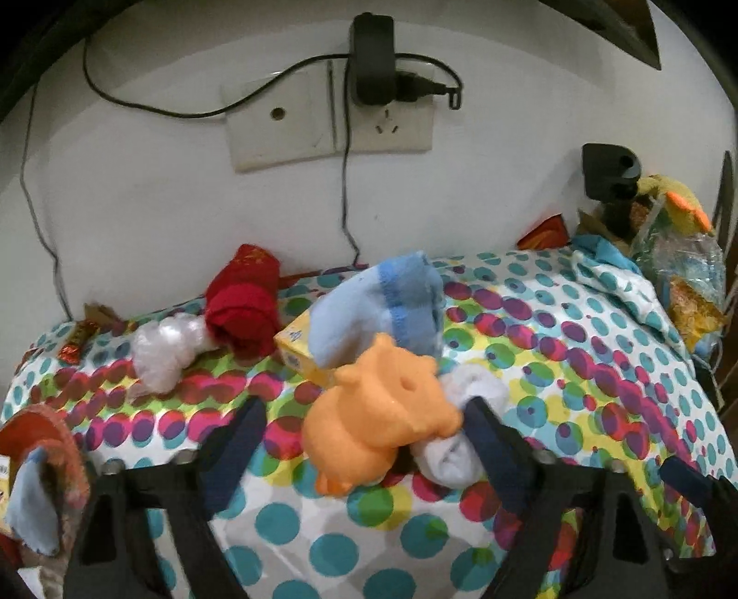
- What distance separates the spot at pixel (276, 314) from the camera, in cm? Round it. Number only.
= 20
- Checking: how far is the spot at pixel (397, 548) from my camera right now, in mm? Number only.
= 106
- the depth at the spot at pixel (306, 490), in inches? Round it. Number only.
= 5
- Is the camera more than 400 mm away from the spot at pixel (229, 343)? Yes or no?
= No.
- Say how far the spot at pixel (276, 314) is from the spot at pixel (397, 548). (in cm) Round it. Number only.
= 17
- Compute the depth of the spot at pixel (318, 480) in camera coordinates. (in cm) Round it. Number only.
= 12
